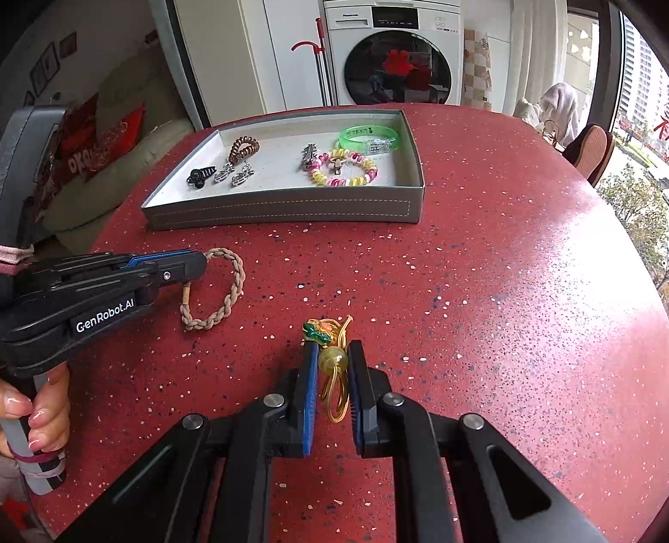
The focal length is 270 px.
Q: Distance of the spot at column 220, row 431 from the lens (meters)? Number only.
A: 0.062
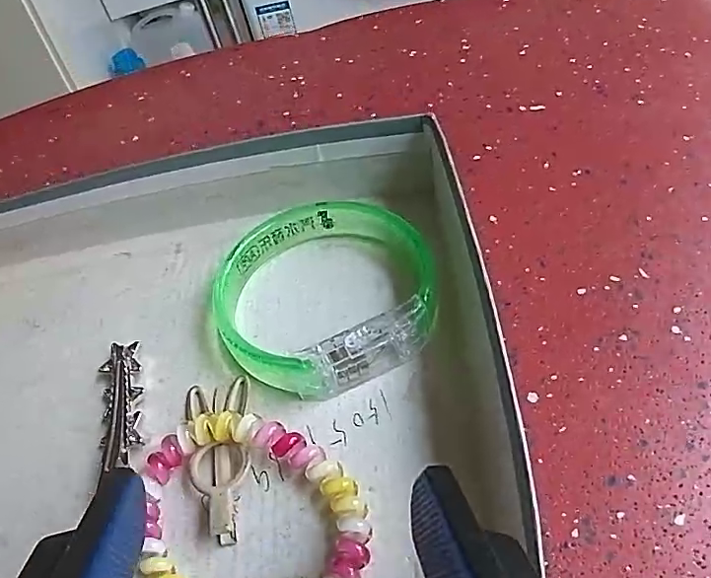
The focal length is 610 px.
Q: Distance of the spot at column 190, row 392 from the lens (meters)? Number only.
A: 0.190
